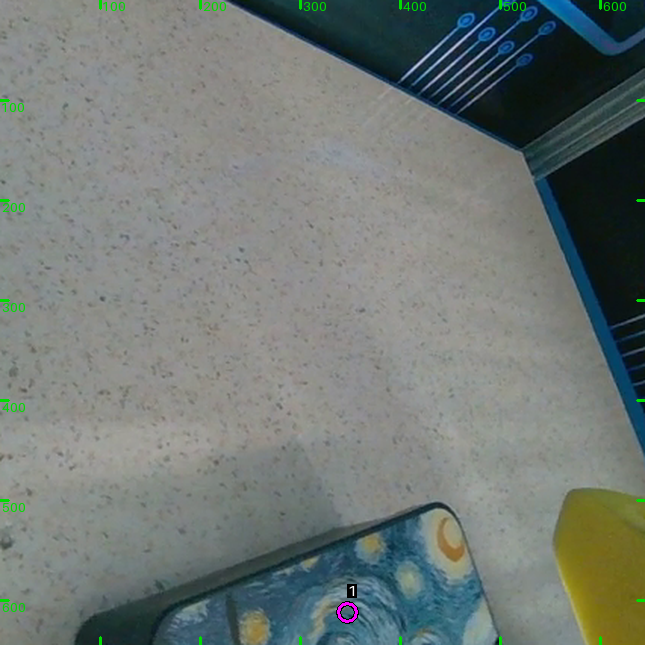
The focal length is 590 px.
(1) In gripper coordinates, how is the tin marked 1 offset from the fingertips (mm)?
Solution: 33 mm to the right; 141 mm down; 83 mm forward.
